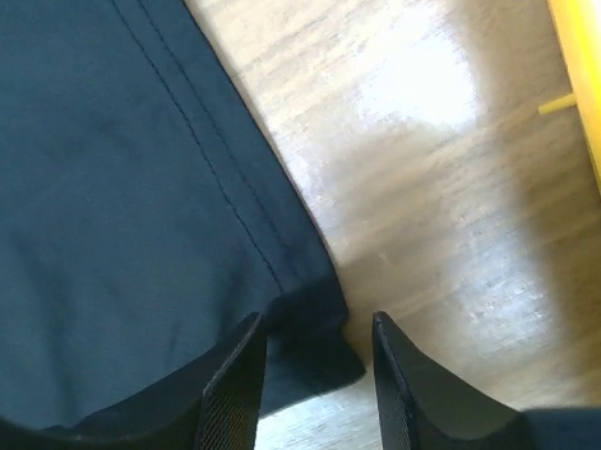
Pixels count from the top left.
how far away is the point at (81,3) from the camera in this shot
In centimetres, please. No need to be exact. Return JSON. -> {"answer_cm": 16}
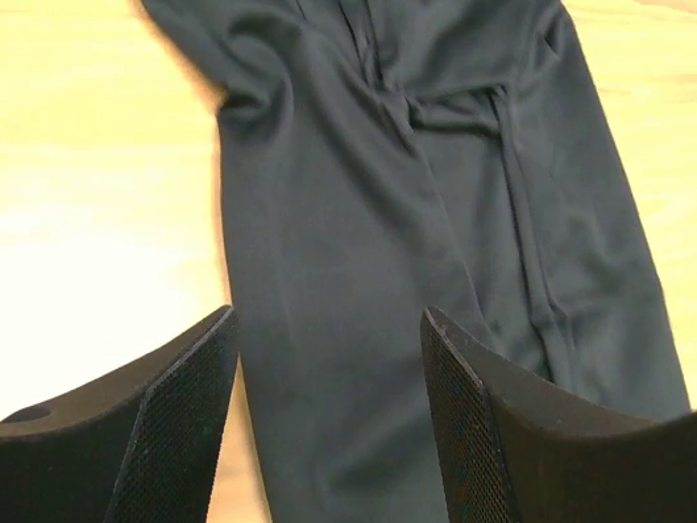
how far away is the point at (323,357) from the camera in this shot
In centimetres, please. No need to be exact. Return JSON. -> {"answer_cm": 23}
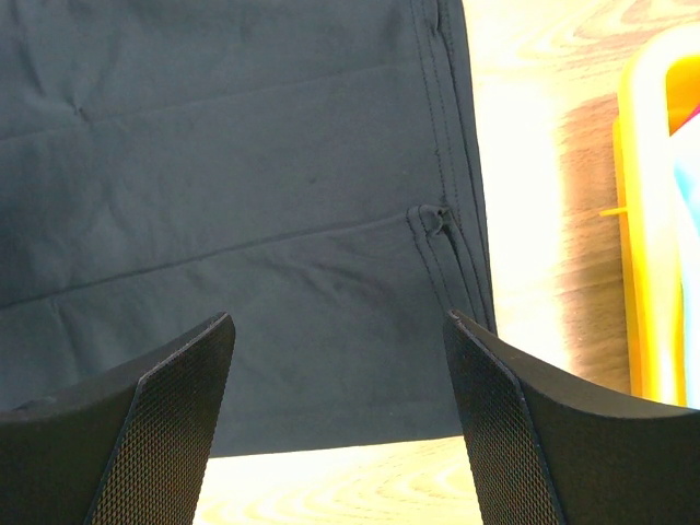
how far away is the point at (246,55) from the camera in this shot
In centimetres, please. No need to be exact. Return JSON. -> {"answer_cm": 25}
